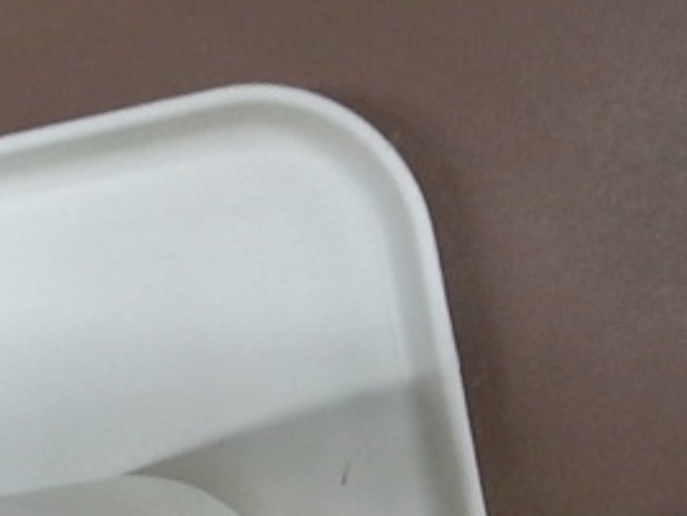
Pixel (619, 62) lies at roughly 19.0 cm from the camera.
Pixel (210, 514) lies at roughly 18.4 cm from the camera.
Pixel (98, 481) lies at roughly 19.0 cm from the camera.
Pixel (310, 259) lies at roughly 19.0 cm from the camera.
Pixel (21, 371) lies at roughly 19.5 cm from the camera.
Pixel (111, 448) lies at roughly 19.2 cm from the camera.
